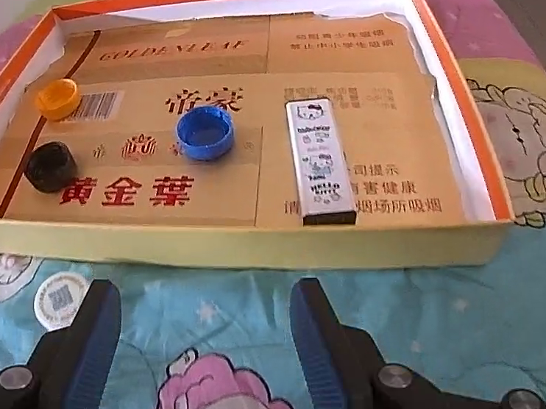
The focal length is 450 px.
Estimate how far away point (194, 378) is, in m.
0.168
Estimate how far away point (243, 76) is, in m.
0.288
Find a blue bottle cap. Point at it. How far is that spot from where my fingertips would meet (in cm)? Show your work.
Where the fingertips would meet: at (213, 297), depth ≈ 12.9 cm
Blue bottle cap: at (203, 129), depth ≈ 25.7 cm
Forward = object depth − fingertip depth = 25.7 − 12.9 = 12.8 cm
Right of the fingertips ≈ -0.4 cm
Down from the fingertips ≈ -6.2 cm
Straight-line distance = √(forward² + right² + down²) = √(12.8² + (-0.4)² + (-6.2)²) = 14.2 cm
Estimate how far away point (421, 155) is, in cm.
22.2
